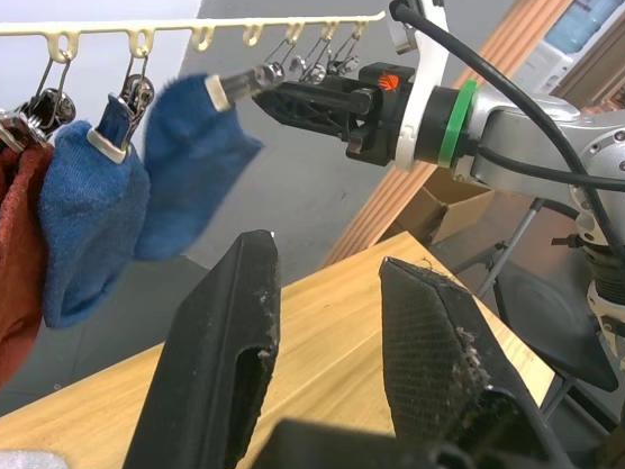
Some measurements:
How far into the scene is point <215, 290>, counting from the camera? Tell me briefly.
Around 7.2cm.
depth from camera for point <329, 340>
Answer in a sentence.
It's roughly 49.5cm from the lens.
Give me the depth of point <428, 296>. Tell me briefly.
Estimated at 7.9cm.
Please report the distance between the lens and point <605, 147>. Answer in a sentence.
It's about 22.2cm away.
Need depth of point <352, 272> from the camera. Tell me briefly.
About 60.7cm from the camera.
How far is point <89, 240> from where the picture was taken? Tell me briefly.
Approximately 22.8cm.
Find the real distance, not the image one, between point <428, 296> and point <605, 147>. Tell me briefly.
About 19.7cm apart.
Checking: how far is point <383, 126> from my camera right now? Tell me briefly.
Roughly 27.1cm from the viewpoint.
